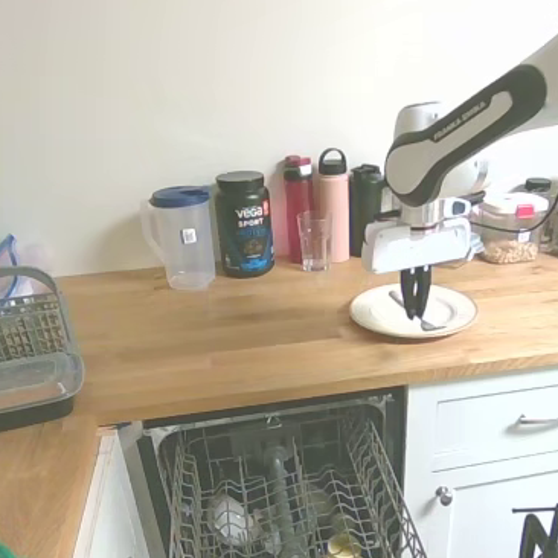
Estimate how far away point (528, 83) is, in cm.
67.5
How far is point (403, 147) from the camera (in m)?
0.81
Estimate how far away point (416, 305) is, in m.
1.04
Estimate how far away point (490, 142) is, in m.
0.73
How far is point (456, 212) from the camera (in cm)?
97.8
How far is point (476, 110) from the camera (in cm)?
72.3
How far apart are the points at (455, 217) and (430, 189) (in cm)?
19.3
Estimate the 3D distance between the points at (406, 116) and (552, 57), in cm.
26.5
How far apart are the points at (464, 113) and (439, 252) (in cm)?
30.4
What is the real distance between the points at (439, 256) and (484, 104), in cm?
33.0
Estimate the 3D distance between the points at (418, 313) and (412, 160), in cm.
31.9
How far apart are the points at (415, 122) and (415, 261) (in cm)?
21.6
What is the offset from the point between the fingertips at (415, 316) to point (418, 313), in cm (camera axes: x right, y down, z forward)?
0.4, -0.5, -1.0
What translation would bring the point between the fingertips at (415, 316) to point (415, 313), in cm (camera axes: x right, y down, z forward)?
-0.2, -0.4, -1.6
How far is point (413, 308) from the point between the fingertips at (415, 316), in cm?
2.5
